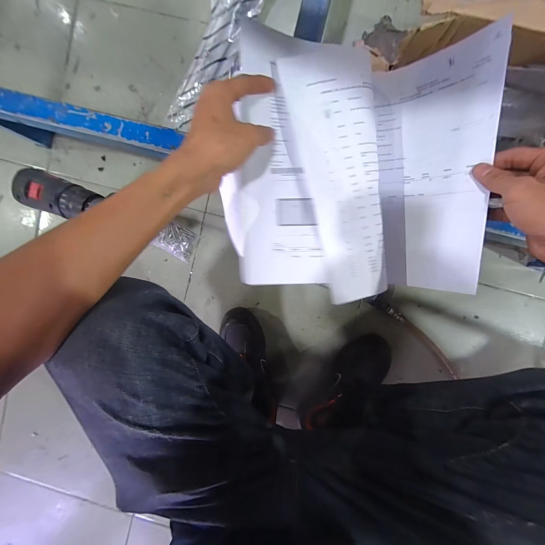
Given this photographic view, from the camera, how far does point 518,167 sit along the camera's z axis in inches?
10.04

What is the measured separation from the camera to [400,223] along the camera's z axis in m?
0.347

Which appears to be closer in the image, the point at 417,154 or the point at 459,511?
the point at 459,511

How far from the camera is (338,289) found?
12.08 inches

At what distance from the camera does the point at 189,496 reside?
0.256 m

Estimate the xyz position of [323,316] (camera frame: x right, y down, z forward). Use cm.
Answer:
(12.0, 10.2, 57.6)

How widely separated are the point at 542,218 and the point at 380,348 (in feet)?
1.294

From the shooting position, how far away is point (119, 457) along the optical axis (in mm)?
223

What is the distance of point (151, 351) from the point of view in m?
0.202

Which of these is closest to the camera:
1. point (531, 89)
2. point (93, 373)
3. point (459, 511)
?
point (93, 373)

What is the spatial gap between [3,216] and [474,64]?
96.5cm

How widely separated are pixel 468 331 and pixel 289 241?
51.0 centimetres

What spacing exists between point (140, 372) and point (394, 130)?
418 millimetres

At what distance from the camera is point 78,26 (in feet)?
1.793

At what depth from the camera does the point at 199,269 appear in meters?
0.588

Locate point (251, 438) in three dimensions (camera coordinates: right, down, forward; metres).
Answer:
(-0.026, 0.211, 0.315)

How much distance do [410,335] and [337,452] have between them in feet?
1.083

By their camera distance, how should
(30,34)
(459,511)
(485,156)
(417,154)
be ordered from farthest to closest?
1. (30,34)
2. (417,154)
3. (485,156)
4. (459,511)

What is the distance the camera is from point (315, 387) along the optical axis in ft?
1.844

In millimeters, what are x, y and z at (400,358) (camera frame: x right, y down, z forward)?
(291, 195, 560)

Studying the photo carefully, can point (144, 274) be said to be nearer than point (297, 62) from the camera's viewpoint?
No

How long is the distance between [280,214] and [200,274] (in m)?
0.351

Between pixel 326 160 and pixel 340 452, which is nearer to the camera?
pixel 326 160
